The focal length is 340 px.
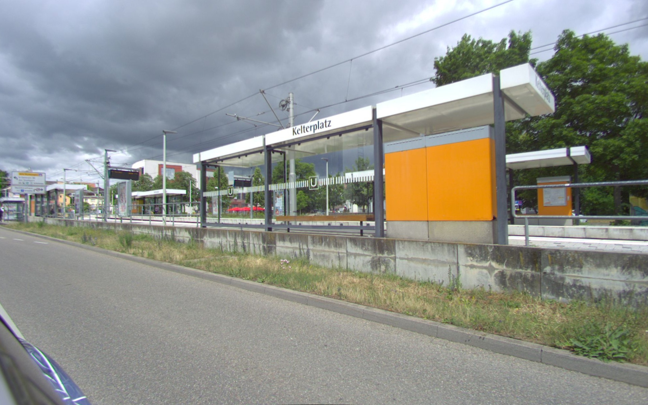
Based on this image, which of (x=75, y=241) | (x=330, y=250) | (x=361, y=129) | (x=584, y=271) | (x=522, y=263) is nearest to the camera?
(x=584, y=271)

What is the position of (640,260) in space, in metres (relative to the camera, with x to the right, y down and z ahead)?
(4.00, 0.72, 4.19)

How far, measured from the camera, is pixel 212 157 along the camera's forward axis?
11335 millimetres

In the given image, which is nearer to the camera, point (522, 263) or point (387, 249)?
point (522, 263)

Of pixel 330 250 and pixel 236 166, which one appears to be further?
pixel 236 166

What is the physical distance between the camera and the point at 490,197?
219 inches

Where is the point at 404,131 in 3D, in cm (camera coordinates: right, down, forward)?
(204, -161, 802)

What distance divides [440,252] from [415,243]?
49cm

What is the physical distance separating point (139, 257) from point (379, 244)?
7.13 metres

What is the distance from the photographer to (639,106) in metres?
19.0

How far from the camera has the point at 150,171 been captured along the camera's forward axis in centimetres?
7870

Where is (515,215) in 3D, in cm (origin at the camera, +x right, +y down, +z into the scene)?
(301, 21, 517)

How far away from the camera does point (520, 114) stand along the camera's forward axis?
267 inches

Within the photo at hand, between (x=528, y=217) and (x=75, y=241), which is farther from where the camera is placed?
(x=75, y=241)

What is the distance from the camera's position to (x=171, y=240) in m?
12.7

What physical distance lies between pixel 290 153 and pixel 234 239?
310 centimetres

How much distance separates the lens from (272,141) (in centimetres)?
915

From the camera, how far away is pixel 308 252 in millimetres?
8024

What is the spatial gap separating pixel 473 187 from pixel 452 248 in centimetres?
108

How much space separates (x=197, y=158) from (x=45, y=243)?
9.65 metres

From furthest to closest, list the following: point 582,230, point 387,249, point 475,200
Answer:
point 582,230, point 387,249, point 475,200

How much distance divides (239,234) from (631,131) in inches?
788

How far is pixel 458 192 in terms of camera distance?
19.3ft
